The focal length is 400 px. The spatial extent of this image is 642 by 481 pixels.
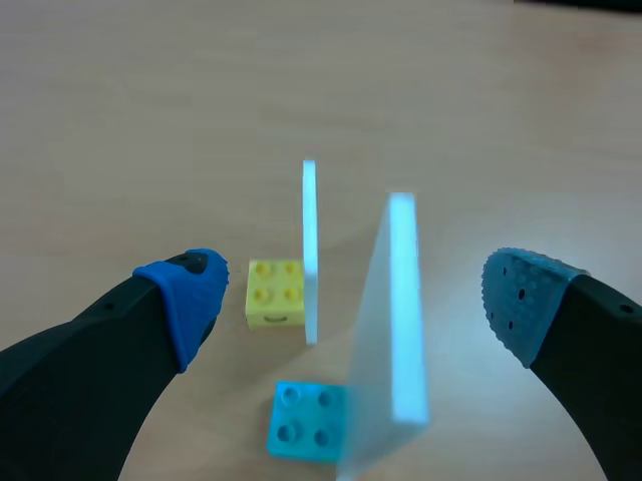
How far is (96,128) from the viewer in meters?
0.290

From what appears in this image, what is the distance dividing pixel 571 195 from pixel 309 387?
23.2 centimetres

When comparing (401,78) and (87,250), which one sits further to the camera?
(401,78)

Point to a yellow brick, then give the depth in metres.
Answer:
[273,293], 0.192 metres

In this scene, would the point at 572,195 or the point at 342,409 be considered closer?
the point at 342,409

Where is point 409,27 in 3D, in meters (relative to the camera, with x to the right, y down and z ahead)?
(0.086, -0.221, 0.391)

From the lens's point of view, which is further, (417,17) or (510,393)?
(417,17)

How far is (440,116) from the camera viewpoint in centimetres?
31.8

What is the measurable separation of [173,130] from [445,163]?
0.203 m

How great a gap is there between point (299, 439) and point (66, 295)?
0.504 ft

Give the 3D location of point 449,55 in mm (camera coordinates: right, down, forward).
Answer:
(118, -182, 368)

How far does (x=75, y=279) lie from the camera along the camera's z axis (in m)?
0.224

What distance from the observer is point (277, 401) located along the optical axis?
0.562 feet

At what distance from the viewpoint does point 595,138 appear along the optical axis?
31.5cm

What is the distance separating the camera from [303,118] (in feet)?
1.007

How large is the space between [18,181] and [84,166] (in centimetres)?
4.1

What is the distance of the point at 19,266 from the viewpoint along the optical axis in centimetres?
22.6

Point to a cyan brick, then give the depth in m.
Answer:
[300,418], 0.168 m

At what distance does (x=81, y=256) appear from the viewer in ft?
0.761
